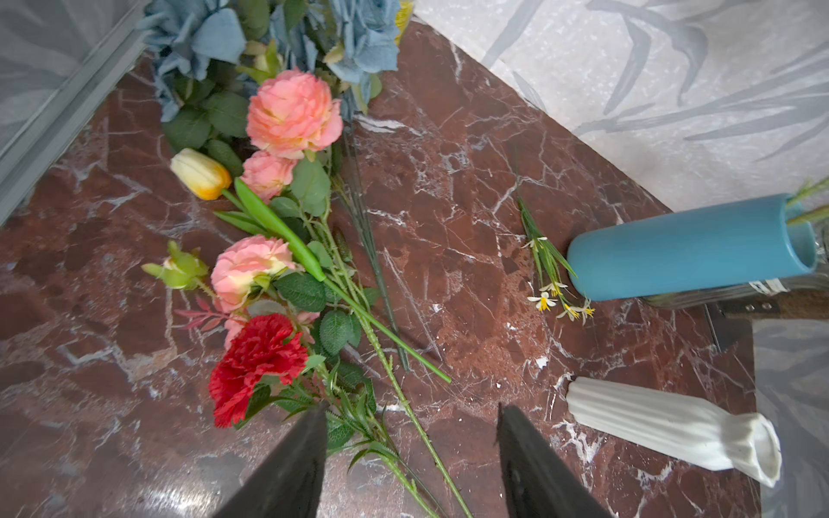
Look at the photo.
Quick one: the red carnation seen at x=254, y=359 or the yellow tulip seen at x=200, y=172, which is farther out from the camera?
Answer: yellow tulip
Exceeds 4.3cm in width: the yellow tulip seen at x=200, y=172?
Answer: no
